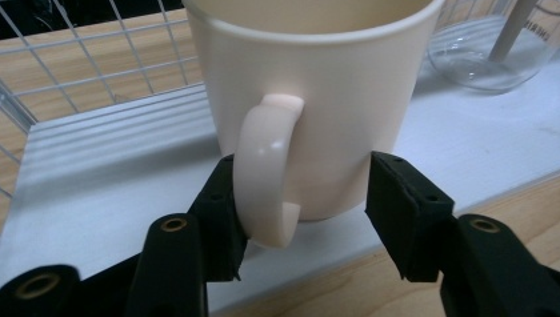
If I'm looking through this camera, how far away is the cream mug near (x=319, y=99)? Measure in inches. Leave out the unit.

3.0

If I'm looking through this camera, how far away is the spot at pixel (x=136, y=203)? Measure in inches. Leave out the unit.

5.8

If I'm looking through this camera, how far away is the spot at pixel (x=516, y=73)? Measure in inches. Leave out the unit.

7.0

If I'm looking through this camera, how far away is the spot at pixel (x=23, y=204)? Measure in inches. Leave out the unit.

5.9

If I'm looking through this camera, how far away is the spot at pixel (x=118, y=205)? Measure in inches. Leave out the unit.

5.8

